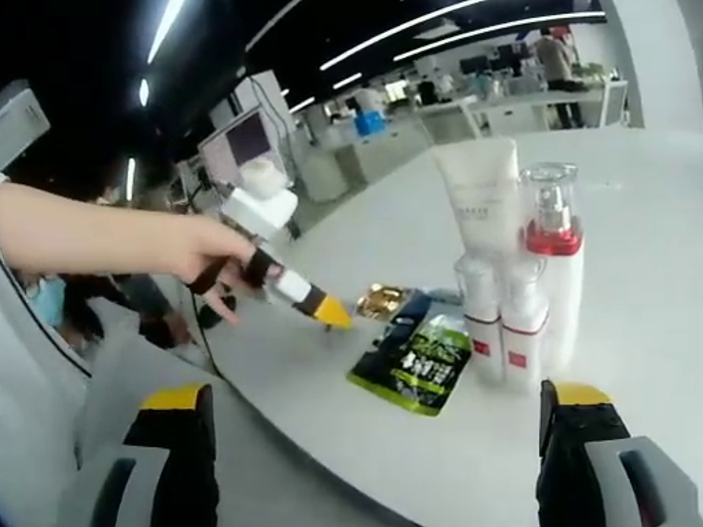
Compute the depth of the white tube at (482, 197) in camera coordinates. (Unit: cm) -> 17.4
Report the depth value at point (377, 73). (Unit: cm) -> 405.6
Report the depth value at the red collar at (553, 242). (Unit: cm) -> 14.3
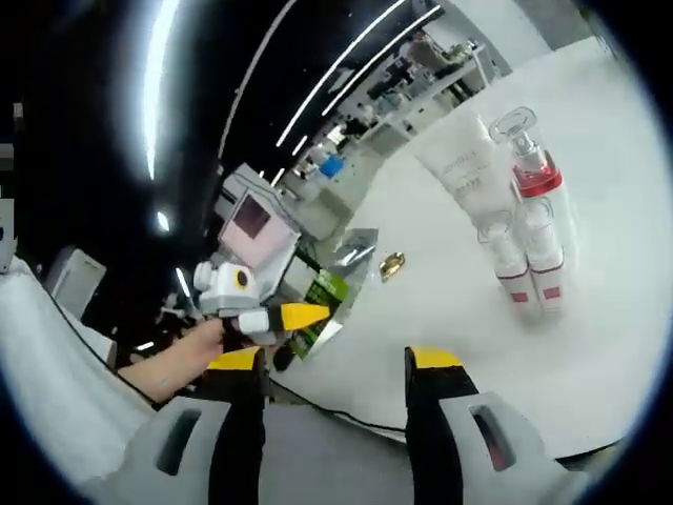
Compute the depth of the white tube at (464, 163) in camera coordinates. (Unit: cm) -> 12.6
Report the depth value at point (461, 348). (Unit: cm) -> 20.0
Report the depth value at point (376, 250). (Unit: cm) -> 53.4
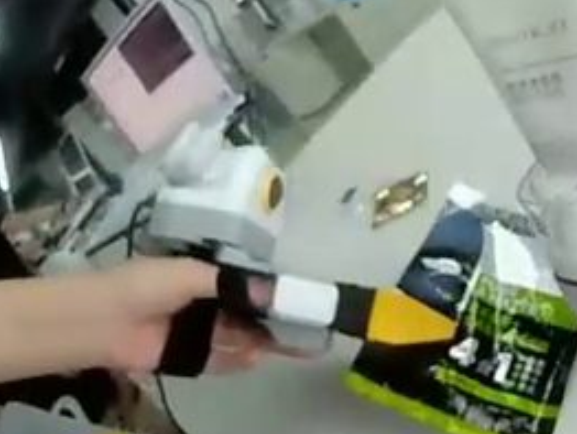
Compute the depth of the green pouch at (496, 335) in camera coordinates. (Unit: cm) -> 22.5
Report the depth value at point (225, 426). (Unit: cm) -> 37.1
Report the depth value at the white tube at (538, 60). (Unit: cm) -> 13.7
